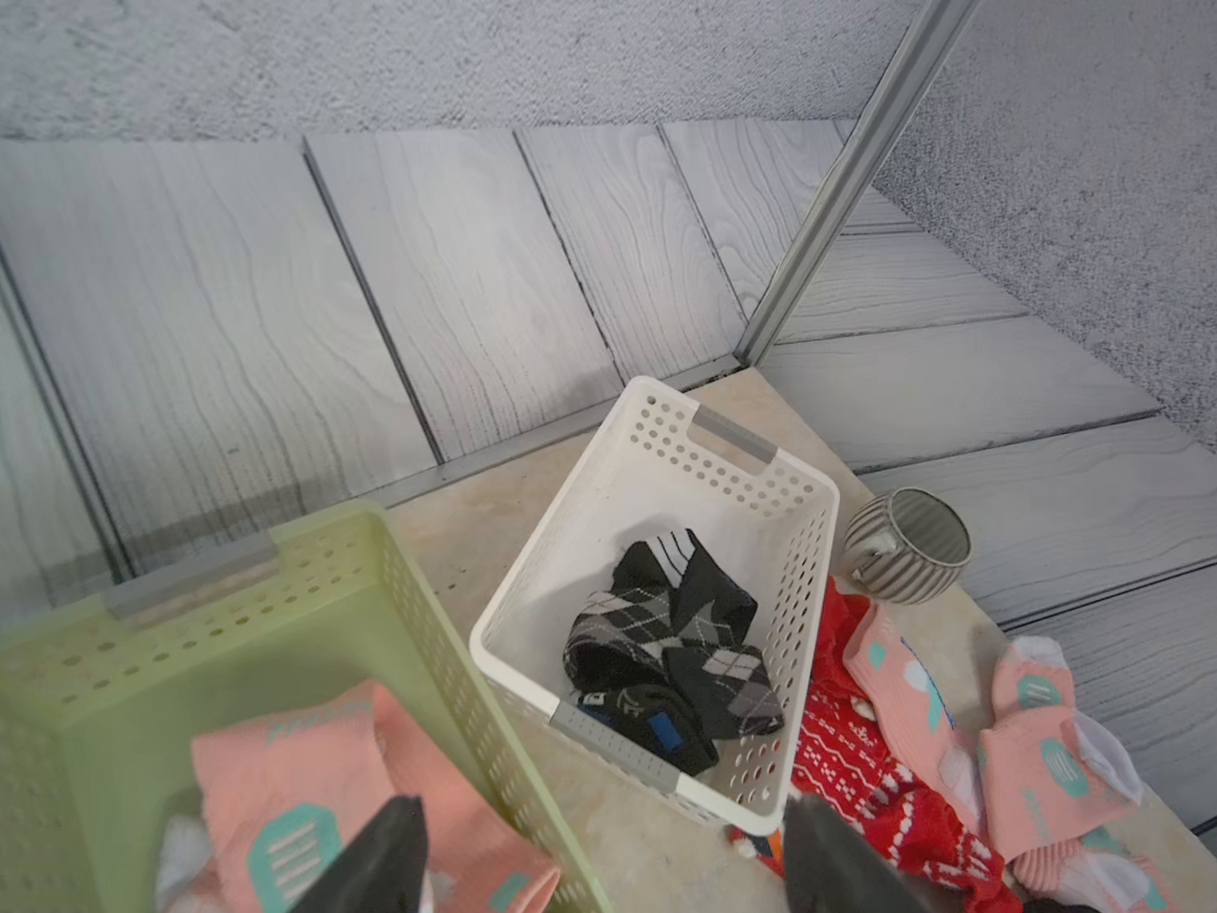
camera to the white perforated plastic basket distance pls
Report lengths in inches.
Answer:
approximately 19.8 inches
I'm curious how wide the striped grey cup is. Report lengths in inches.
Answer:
approximately 4.6 inches
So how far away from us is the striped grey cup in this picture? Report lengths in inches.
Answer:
approximately 18.6 inches
